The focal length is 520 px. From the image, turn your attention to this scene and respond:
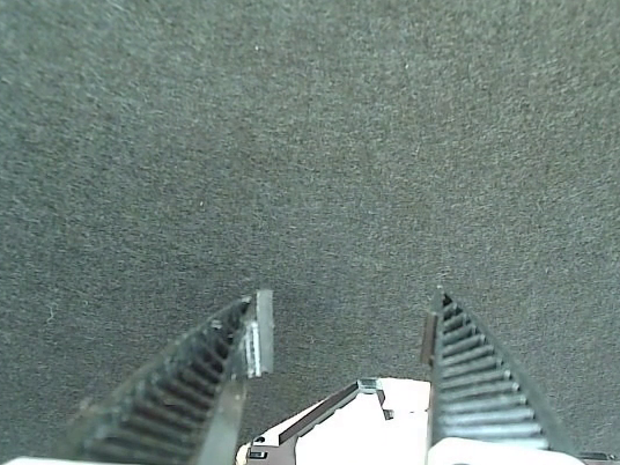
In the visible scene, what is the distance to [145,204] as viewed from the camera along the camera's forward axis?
18.3cm

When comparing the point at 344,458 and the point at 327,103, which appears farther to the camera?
the point at 344,458

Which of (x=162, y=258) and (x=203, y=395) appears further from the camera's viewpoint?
(x=162, y=258)

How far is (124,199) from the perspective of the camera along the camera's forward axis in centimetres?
18.1

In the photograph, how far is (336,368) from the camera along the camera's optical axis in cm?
23.8

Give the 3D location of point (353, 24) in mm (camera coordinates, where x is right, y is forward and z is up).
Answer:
(13, 155, 61)

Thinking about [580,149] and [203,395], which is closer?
[203,395]

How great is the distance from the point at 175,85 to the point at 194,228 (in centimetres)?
5.3

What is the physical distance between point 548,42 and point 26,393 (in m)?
0.246

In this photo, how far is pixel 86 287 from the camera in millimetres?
201

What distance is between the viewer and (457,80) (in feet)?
0.549

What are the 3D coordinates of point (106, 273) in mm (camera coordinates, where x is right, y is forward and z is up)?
(-76, 198, -15)

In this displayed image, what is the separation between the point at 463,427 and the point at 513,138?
0.399 feet

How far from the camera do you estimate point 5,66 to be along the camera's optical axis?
0.153 m

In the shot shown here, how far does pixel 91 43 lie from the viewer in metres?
0.152

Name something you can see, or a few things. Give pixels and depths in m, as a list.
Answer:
- counter [325, 140]: 0.175 m

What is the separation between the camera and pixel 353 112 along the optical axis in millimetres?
170

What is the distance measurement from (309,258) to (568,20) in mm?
116
